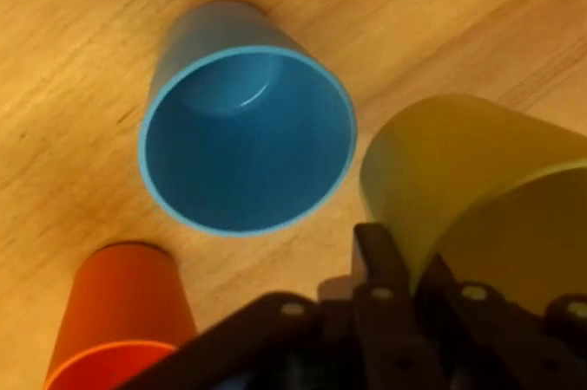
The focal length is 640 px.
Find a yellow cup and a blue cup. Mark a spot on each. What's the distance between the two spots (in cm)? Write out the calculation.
Yellow cup: pixel (552, 217), depth ~ 19.6 cm
Blue cup: pixel (247, 135), depth ~ 28.7 cm
Gap across the image ~ 10.3 cm
Depth gap = 28.7 - 19.6 = 9.1 cm
Total distance = sqrt(gap across the image**2 + depth gap**2) = sqrt(10.3**2 + 9.1**2) = 13.7 cm
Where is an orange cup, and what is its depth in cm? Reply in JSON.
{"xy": [128, 321], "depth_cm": 27.8}
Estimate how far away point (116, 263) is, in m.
0.32
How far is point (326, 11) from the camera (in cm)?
28.9
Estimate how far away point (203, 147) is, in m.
0.28
